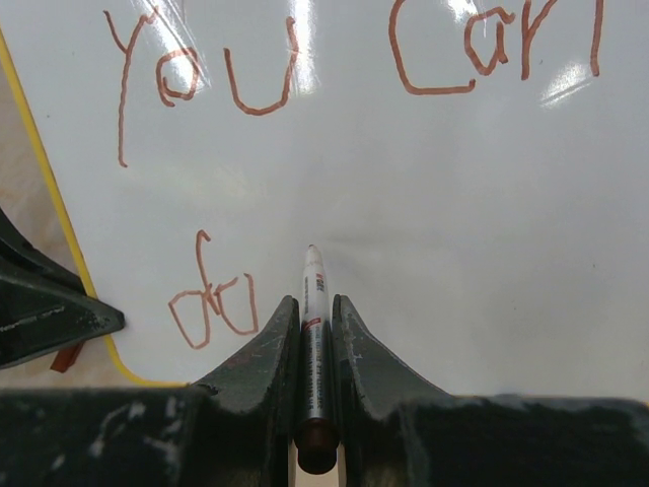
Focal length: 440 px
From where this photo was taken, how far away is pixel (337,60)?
I'd say 19.5 centimeters.
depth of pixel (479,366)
It's roughly 24.7 centimeters from the lens.
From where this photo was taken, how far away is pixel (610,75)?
I'd say 17.6 centimeters.
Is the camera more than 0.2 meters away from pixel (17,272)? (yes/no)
Yes.
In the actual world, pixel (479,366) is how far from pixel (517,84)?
15.2 centimeters
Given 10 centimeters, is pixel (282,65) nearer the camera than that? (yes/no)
No.
